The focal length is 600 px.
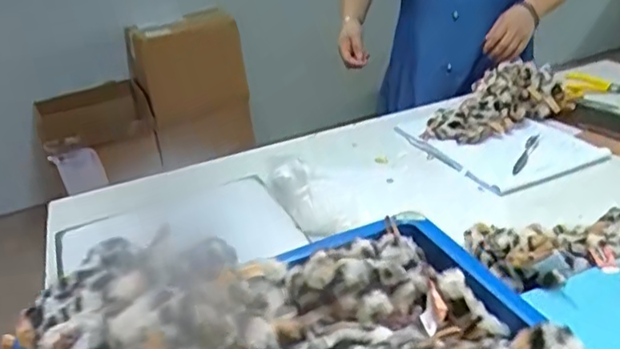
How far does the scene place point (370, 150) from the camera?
103.0cm

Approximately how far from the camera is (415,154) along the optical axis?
100.9cm

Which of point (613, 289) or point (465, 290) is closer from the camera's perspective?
point (465, 290)

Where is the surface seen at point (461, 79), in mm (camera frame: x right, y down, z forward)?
(359, -225, 1408)

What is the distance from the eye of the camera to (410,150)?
102.0 cm

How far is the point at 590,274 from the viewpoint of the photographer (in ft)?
2.137

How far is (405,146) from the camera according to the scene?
102.8 cm

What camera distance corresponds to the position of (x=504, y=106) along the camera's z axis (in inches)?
41.44

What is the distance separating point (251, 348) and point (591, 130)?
2.718ft

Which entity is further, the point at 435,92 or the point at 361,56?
the point at 435,92

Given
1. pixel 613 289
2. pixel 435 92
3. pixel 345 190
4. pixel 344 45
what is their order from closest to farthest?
pixel 613 289
pixel 345 190
pixel 344 45
pixel 435 92

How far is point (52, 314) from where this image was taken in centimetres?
41.7

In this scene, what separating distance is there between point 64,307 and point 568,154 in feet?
2.560

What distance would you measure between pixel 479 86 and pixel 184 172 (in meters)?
0.566

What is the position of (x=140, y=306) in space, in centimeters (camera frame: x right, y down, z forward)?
(-10.7, 8.4, 37.6)

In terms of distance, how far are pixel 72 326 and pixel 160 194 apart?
2.336 feet

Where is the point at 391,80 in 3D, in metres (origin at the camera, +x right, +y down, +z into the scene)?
(0.208, -0.241, 1.523)

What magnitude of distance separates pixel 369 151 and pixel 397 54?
518 millimetres

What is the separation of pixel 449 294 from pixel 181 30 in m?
1.769

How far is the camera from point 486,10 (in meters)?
1.353

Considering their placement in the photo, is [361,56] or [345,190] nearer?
[345,190]

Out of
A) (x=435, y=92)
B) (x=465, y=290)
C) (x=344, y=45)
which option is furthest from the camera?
(x=435, y=92)

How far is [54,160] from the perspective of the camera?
2217mm
